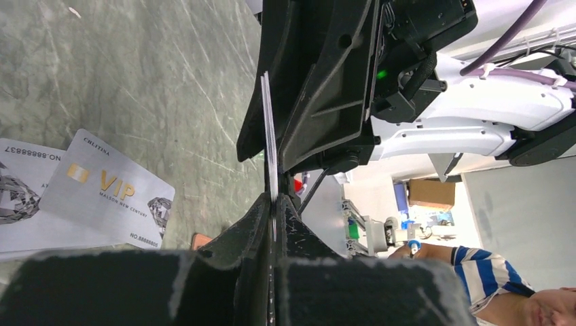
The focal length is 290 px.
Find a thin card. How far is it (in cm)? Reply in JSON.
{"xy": [104, 193], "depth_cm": 18.3}
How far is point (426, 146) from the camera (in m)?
0.415
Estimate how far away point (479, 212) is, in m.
2.373
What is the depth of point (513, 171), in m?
2.352
